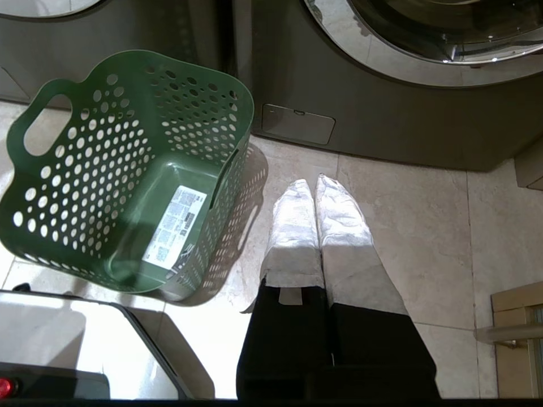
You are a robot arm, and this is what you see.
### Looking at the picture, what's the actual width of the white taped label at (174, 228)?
It's about 0.070 metres across.

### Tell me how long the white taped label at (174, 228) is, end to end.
My estimate is 0.192 metres.

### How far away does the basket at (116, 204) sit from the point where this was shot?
I'd estimate 0.777 metres.

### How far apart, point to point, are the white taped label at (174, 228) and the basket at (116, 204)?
They're about 0.133 metres apart.

